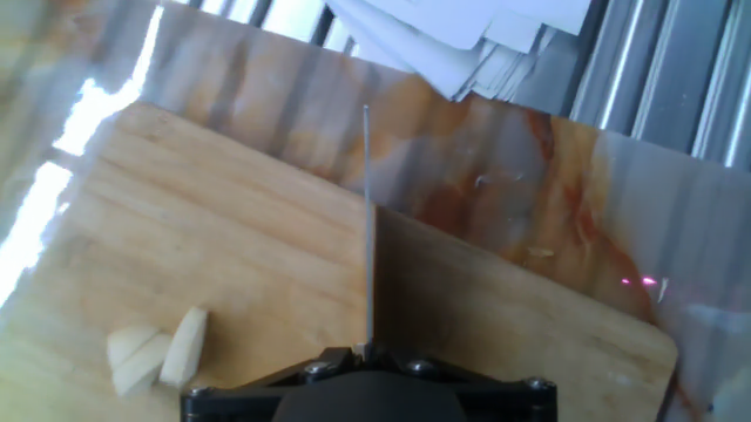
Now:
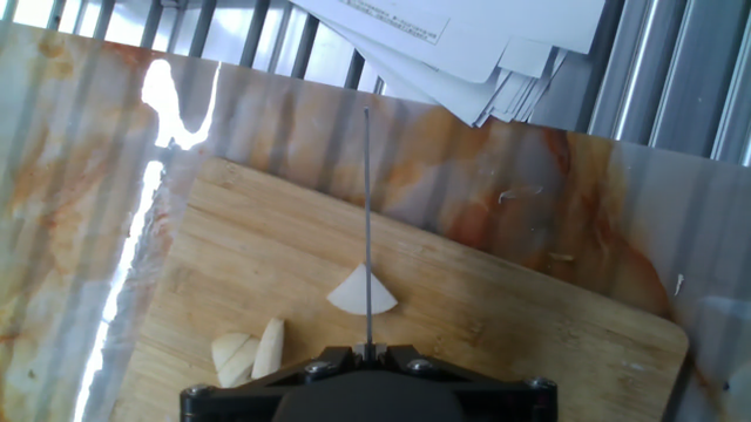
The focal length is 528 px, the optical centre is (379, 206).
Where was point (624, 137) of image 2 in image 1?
[609, 127]
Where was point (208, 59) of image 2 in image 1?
out of view
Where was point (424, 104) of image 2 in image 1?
[399, 72]
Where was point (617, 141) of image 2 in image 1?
[602, 130]
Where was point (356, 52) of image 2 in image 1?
[326, 6]
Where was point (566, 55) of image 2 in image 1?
[553, 36]
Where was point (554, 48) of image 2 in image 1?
[543, 26]
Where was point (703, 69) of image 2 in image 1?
[688, 67]
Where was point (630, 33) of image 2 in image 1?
[618, 23]
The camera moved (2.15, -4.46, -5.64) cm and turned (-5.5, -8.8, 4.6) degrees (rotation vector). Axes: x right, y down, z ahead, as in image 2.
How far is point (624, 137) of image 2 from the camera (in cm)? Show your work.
Match in image 1: (609, 127)
Lens distortion: small
Without the rotation = (609, 127) rotated by (5.5, 8.8, -4.6) degrees = (710, 41)
Shift in y = 41 - 137 = -96 px
Pixels from centre = 41 - 206 = -165 px
Depth = (focal length * move down - pixels from centre * move ahead) / shift = (528 * (-4.46) - (-165) * (-5.64)) / (-96) = (-2354.88 - 930.6) / (-96) = -3285.48 / (-96) = 34.2 cm
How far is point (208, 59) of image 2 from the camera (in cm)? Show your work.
Match in image 1: out of view, so can't triangulate
Depth: about 38.9 cm
